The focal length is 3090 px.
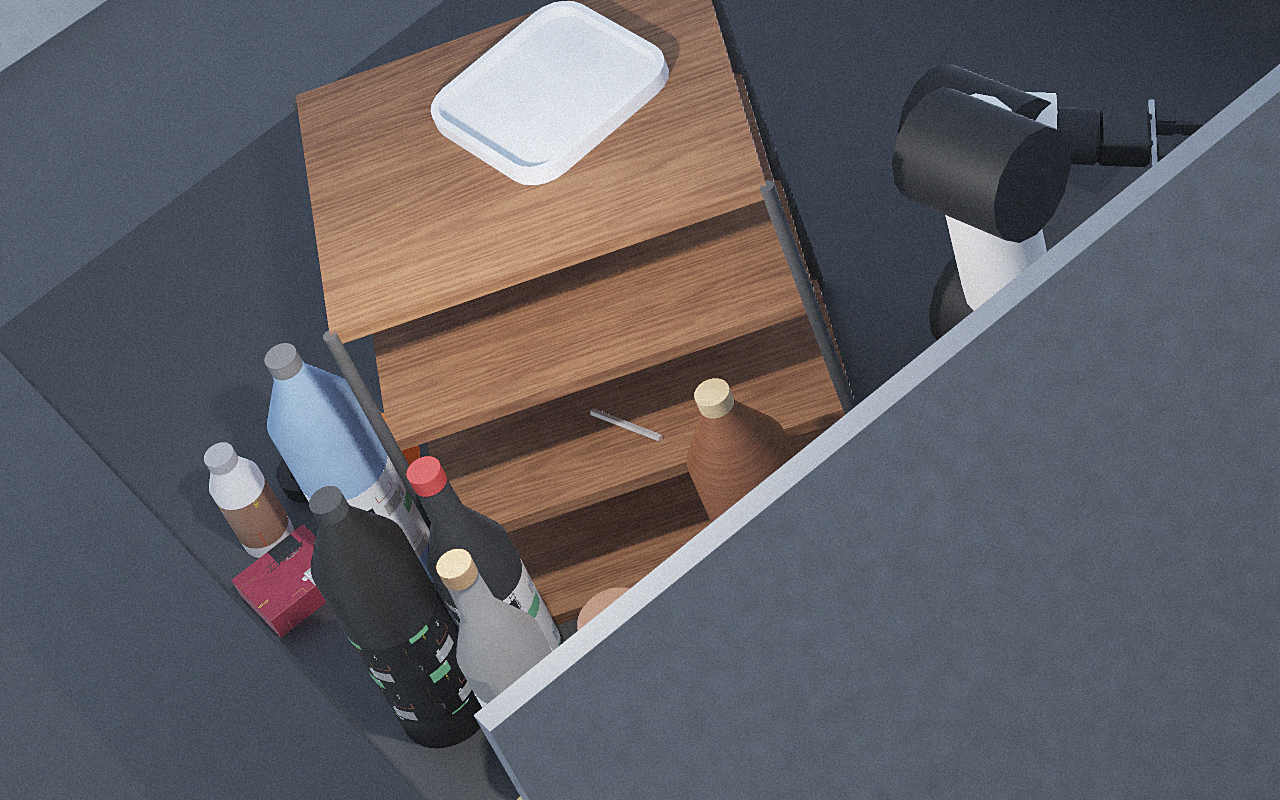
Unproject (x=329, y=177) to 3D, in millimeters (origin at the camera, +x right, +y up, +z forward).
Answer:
(-269, 193, 2675)

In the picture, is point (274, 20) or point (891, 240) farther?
point (274, 20)

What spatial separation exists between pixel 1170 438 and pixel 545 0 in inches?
50.35

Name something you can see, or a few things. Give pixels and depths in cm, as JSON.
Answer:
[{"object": "bottle", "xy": [392, 619], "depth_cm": 266.3}]

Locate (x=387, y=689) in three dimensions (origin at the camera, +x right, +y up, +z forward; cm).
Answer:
(-22.4, -25.7, 274.4)

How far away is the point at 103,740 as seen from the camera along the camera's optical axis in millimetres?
3990

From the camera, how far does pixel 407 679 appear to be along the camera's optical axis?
272.2cm

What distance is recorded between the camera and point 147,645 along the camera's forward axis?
13.371 feet

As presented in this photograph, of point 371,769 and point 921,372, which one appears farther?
point 371,769

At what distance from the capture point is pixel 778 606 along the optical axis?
7.181 feet

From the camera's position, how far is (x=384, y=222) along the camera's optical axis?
8.583ft

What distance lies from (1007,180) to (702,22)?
0.306 m

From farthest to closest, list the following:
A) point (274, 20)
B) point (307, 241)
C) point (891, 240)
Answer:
point (274, 20) > point (307, 241) > point (891, 240)

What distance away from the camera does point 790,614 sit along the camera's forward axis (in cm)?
220.1

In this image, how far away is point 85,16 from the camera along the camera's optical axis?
5017 mm

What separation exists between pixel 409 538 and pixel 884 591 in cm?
74.3

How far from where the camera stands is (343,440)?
277.1cm
